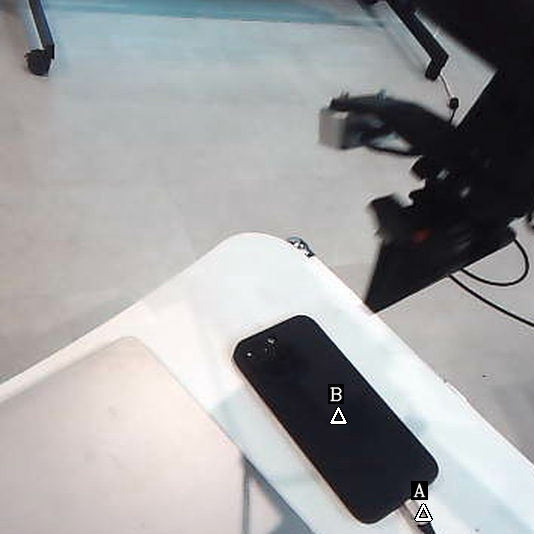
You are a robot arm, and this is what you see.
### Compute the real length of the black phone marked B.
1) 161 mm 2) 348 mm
1

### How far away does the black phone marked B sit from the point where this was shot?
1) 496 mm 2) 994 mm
1

